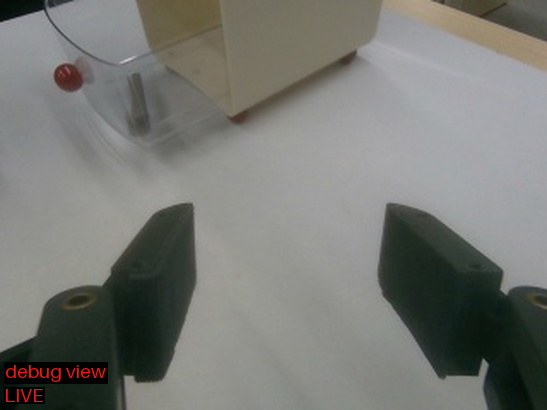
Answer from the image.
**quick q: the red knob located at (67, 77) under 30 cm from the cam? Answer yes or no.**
yes

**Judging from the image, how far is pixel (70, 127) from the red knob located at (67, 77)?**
approximately 7.0 cm

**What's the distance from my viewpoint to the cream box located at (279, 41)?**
approximately 25.3 cm

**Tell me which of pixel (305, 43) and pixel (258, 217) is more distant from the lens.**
pixel (305, 43)

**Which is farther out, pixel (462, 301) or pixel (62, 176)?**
pixel (62, 176)

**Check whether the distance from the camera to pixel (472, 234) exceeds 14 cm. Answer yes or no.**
yes

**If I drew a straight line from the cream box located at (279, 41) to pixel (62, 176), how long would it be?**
approximately 17.8 cm

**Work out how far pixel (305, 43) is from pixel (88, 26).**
approximately 16.6 cm

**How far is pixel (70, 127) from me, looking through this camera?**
approximately 28.8 cm

